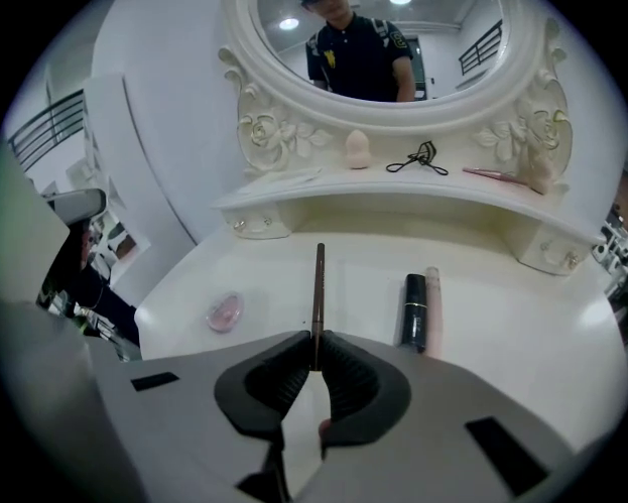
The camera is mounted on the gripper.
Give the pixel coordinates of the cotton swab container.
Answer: cotton swab container not visible
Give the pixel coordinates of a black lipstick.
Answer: (414, 309)
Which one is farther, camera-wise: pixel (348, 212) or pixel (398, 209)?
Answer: pixel (348, 212)
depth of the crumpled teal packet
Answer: not visible
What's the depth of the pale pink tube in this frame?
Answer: 127 mm
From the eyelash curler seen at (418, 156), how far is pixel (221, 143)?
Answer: 507 mm
